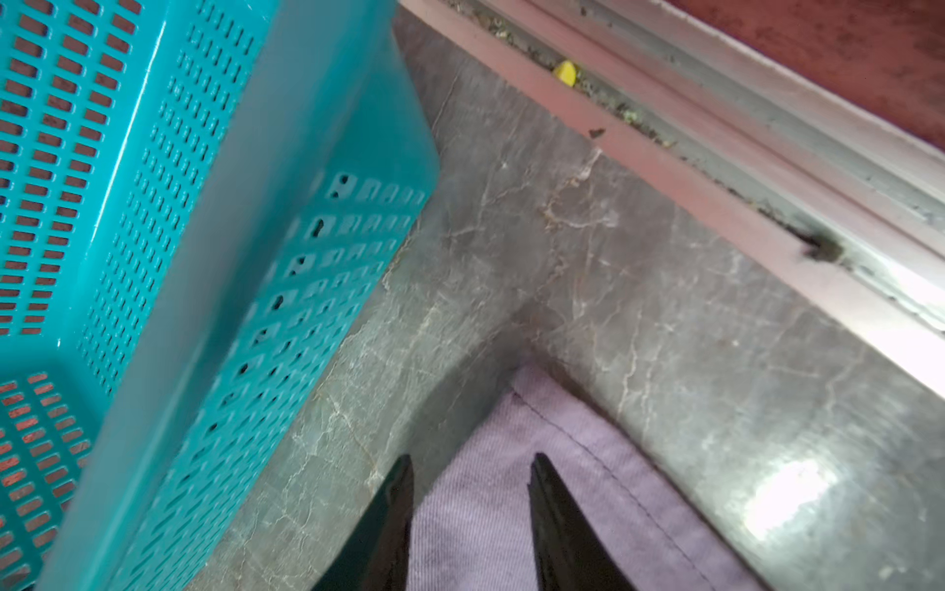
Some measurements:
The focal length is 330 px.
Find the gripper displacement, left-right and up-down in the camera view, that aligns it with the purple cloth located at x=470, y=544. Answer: right 0.0 inches / down 2.3 inches
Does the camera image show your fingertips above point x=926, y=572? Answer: yes
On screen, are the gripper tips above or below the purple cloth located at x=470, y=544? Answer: above
